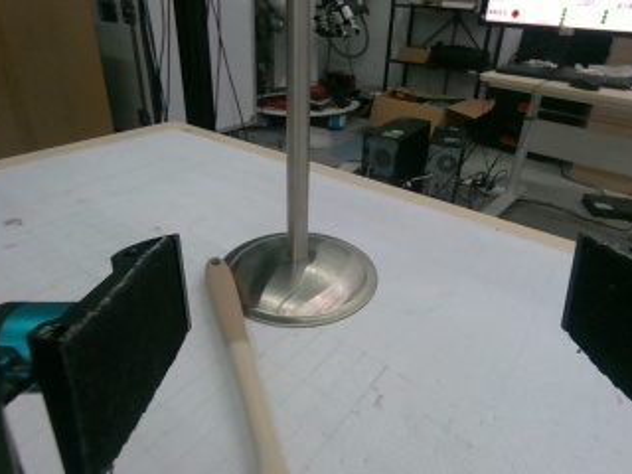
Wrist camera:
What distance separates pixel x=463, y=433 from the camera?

about 10.2 inches

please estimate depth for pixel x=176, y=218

about 19.3 inches

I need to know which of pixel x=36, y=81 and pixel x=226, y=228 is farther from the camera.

pixel x=36, y=81

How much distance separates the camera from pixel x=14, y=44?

about 67.4 inches

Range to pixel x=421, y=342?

about 12.9 inches

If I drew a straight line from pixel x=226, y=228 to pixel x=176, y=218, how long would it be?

about 2.4 inches

